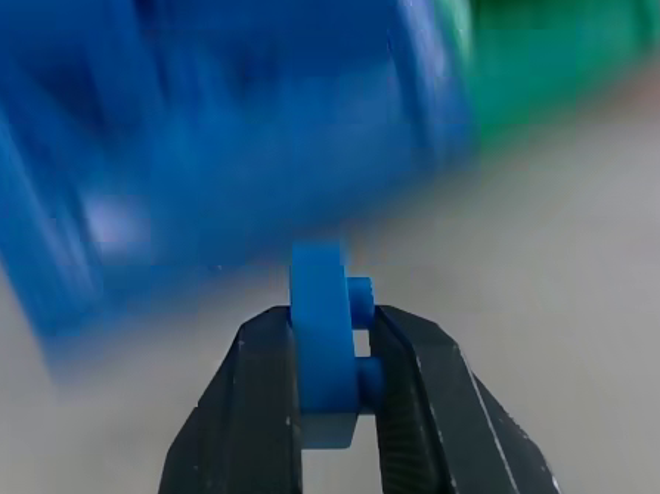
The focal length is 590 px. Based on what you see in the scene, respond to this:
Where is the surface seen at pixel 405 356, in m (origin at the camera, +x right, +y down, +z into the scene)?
(0.010, 0.014, 0.077)

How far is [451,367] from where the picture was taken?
2.91 inches

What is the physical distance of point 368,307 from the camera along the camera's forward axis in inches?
3.72

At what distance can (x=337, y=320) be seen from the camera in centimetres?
8.9

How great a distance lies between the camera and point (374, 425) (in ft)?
0.331

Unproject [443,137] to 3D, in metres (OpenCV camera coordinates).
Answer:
(0.025, -0.024, 0.134)

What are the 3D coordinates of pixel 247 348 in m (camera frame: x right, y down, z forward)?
(-0.011, 0.013, 0.074)

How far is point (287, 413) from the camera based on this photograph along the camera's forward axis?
6.4cm

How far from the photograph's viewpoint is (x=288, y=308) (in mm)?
90

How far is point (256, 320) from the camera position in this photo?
0.084m

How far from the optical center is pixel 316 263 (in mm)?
98

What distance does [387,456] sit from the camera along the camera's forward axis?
77 millimetres
